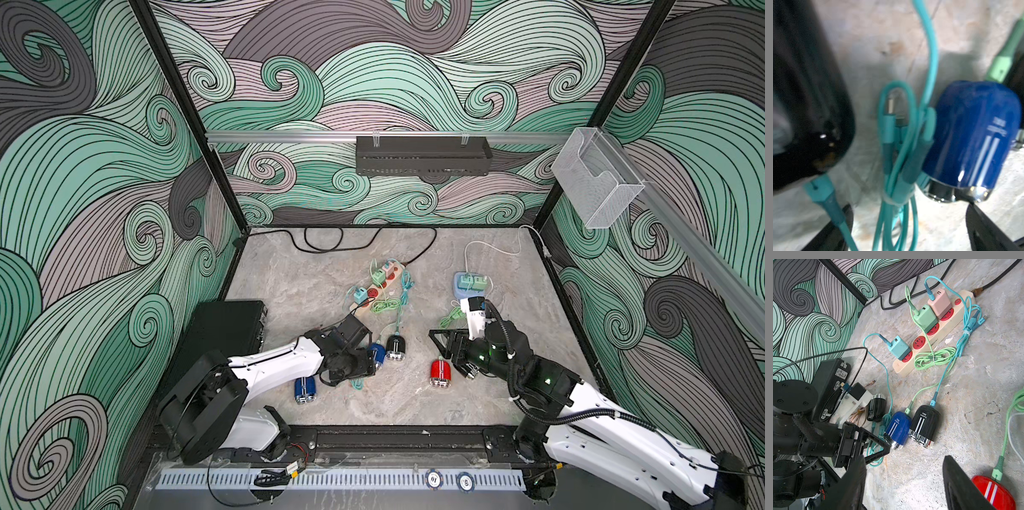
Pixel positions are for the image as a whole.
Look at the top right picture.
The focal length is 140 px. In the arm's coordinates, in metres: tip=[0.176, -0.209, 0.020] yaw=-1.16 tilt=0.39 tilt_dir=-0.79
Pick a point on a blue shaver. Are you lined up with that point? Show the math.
Blue shaver: pixel (970, 138)
Spot straight below the gripper: (909, 207)
Gap right in the picture ≈ 0.028 m
Gap up in the picture ≈ 0.049 m
Picture right, in the arm's axes = (cos(yaw), sin(yaw)) = (cos(-1.16), sin(-1.16)) = (0.399, -0.917)
Picture up, in the arm's axes = (-sin(yaw), cos(yaw)) = (0.917, 0.399)
Move = gap right × picture right + gap up × picture up = 0.028 × (0.399, -0.917) + 0.049 × (0.917, 0.399) = (0.056, -0.006) m
Target = tip + move = (0.176, -0.209) + (0.056, -0.006) = (0.232, -0.215) m
Distance to move = √(0.056² + (-0.006)²) = 0.056 m
Lined up (within 0.02 m)? 0.056 ≥ 0.02, so no
